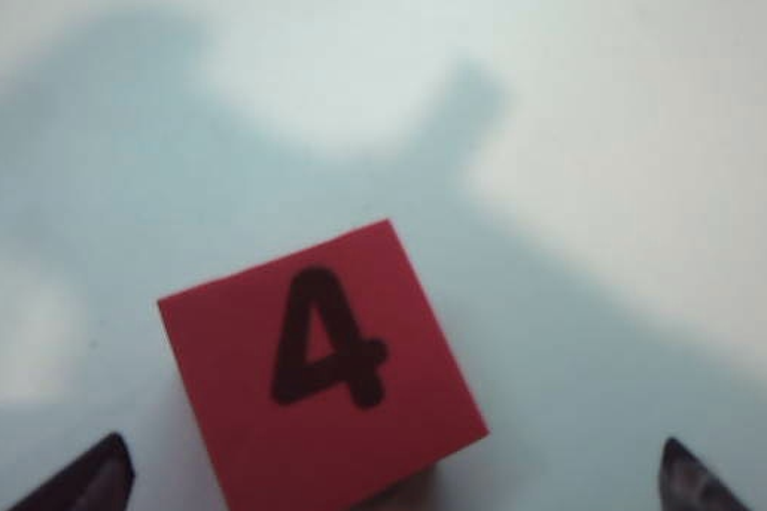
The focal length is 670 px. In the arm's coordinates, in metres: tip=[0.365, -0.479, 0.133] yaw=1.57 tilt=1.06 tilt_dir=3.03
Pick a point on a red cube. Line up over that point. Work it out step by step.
Red cube: pixel (328, 391)
Where the gripper would land: (369, 493)
Offset right in the picture ≈ -0.009 m
Offset up in the picture ≈ 0.017 m
Picture right, in the arm's axes = (cos(yaw), sin(yaw)) = (cos(1.57), sin(1.57)) = (0.001, 1.000)
Picture up, in the arm's axes = (-sin(yaw), cos(yaw)) = (-1.000, 0.001)
Move = offset right × picture right + offset up × picture up = -0.009 × (0.001, 1.000) + 0.017 × (-1.000, 0.001) = (-0.017, -0.009) m
Target = tip + move = (0.365, -0.479) + (-0.017, -0.009) = (0.348, -0.488) m
Length of the move = √((-0.017)² + (-0.009)²) = 0.019 m
Lined up before moving (within 0.02 m)? 0.019 < 0.02, so yes
